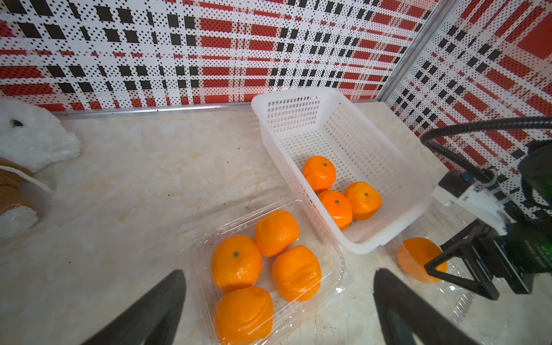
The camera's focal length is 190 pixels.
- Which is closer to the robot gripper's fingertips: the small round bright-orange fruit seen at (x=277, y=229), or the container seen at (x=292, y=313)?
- the small round bright-orange fruit
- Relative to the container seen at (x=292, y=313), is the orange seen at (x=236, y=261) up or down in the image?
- up
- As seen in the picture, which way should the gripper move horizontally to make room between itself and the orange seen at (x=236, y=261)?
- right
